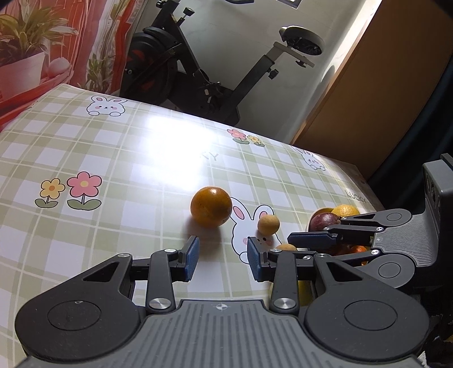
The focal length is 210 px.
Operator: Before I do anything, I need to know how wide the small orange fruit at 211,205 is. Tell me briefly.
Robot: In reality, the small orange fruit at 211,205 is 4.3cm wide.
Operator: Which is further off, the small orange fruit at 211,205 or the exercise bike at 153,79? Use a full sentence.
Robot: Between the small orange fruit at 211,205 and the exercise bike at 153,79, the object deeper in the scene is the exercise bike.
